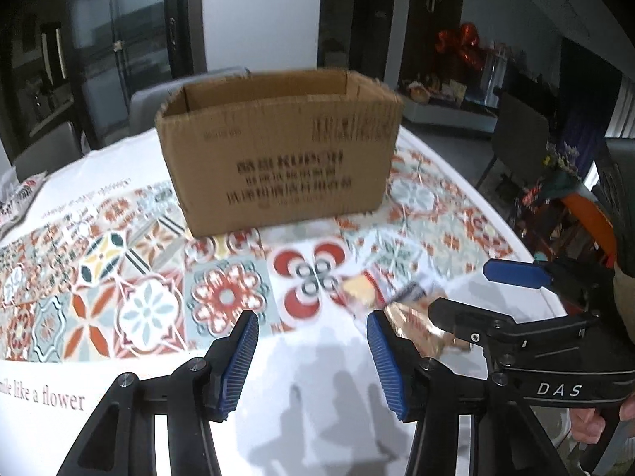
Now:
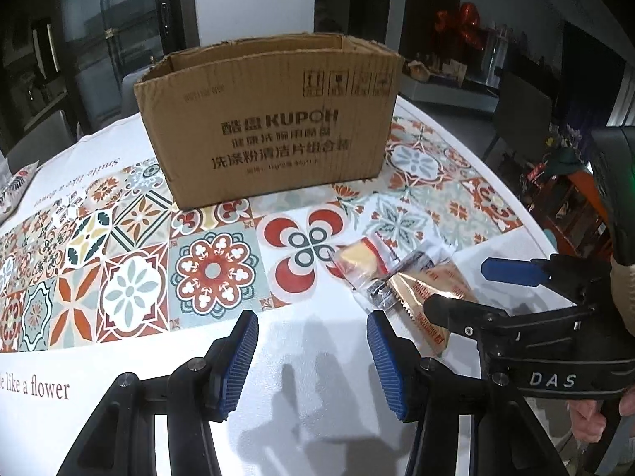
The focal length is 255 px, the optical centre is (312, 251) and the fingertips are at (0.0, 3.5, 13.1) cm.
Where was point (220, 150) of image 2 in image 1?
[234, 186]
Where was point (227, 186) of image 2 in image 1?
[238, 218]
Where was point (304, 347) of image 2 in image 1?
[309, 369]
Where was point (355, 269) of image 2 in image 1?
[355, 299]
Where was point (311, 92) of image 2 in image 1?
[320, 136]
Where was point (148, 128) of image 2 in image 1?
[168, 162]
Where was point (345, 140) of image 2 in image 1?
[349, 179]
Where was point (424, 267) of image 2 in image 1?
[417, 297]
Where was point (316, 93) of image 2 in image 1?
[324, 137]
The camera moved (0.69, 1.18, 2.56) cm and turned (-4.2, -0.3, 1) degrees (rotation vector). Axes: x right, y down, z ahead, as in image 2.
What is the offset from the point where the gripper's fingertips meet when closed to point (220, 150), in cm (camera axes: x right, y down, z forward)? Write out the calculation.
Same point in image 1: (234, 186)
Lens distortion: too large to triangulate
Estimated depth ≈ 20.5 cm
Right of the camera ≈ -8.2 cm
Down from the camera ≈ -9.1 cm
Offset = (right, down, depth) − fingertips = (-8.2, -9.1, 20.5) − (0.0, 3.5, 13.1) = (-8.2, -12.6, 7.4) cm
Would the fingertips close on that exact spot? no
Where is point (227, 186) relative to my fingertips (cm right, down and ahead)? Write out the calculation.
Same point in image 1: (238, 218)
Lens distortion: too large to triangulate
Estimated depth ≈ 24.3 cm
Right of the camera ≈ -8.7 cm
Down from the camera ≈ -6.6 cm
Offset = (right, down, depth) − fingertips = (-8.7, -6.6, 24.3) − (0.0, 3.5, 13.1) = (-8.7, -10.1, 11.2) cm
Would the fingertips close on that exact spot? no
